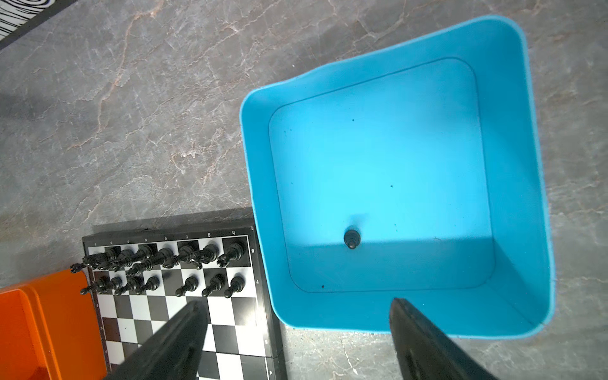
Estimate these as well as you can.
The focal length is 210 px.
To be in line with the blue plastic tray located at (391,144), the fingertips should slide 8.7cm to the right.
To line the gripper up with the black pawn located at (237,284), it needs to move 6.1cm to the left.
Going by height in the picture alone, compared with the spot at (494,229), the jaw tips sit lower.
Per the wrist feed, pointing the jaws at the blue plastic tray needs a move up.
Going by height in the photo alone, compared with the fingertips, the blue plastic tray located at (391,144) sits higher.
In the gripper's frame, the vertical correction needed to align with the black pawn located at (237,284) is 9.8cm down.
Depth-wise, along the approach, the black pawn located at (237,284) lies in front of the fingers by 9.8cm.
